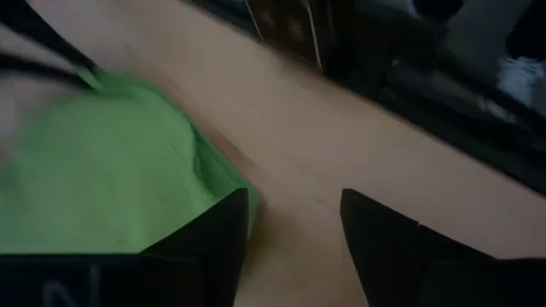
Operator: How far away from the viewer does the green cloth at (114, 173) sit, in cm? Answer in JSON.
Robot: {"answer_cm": 17.7}
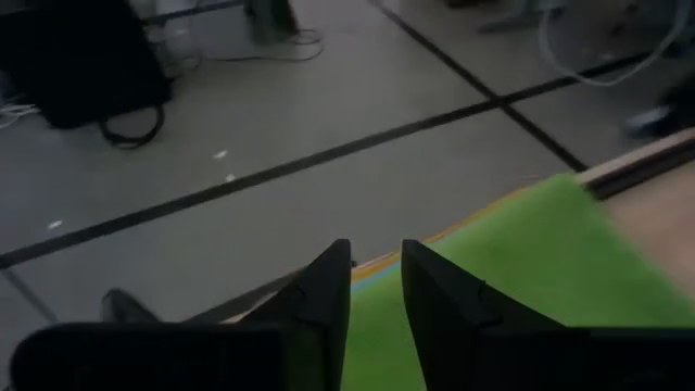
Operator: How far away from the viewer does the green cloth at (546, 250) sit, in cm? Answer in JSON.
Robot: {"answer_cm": 21.8}
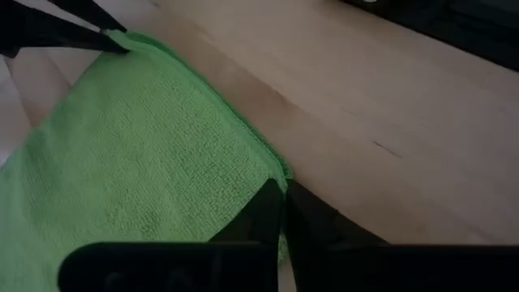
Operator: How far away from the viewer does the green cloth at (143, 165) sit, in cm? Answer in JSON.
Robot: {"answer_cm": 16.7}
